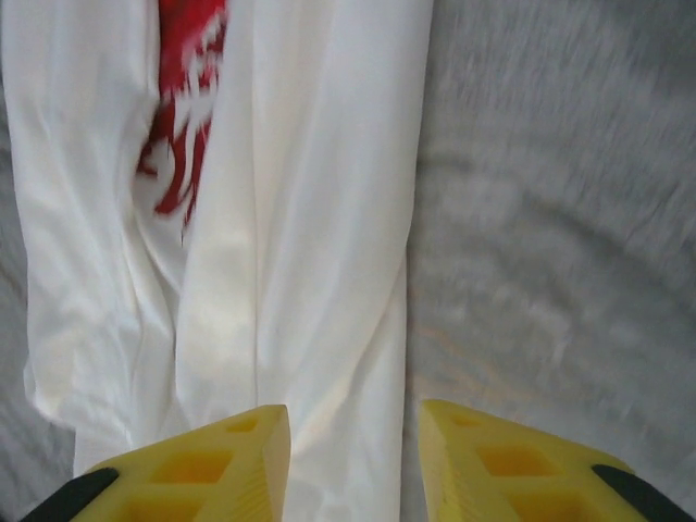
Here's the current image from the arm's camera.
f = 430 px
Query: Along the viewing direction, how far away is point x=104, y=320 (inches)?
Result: 9.3 inches
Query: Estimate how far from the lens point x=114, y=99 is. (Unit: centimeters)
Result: 19.6 centimeters
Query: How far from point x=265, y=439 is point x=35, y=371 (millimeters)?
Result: 250 millimeters
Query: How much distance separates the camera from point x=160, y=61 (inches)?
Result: 7.5 inches
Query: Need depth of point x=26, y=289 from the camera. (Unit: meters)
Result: 0.276 meters
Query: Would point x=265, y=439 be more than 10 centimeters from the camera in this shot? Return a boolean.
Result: false
